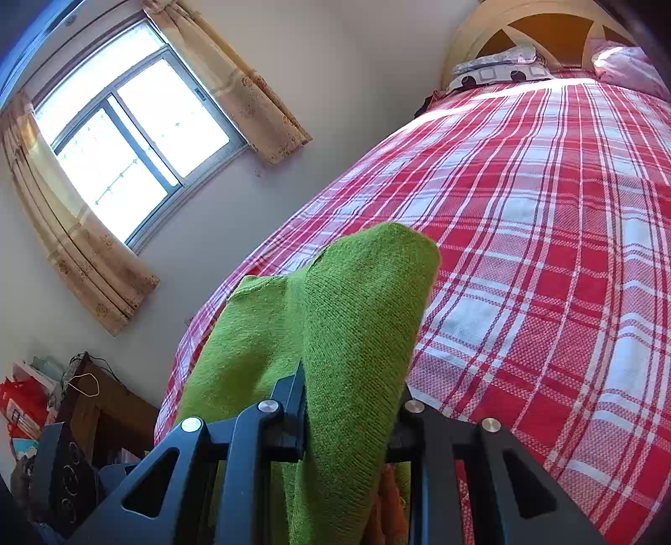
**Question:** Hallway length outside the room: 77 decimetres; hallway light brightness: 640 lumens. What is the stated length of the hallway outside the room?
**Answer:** 77 decimetres

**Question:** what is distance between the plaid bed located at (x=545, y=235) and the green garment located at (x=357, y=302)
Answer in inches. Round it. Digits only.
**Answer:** 9

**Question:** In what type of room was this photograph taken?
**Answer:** A bedroom

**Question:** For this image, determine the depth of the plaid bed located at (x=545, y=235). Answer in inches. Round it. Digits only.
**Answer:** 8

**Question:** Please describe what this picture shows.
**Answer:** A dark gripper holds a green cloth in front of a bed with a red and white plaid cover, with a curtained window on the left.

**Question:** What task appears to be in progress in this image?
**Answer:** The gripper appears to be picking up or moving a piece of fabric.

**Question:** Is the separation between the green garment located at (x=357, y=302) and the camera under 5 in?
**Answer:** Yep.

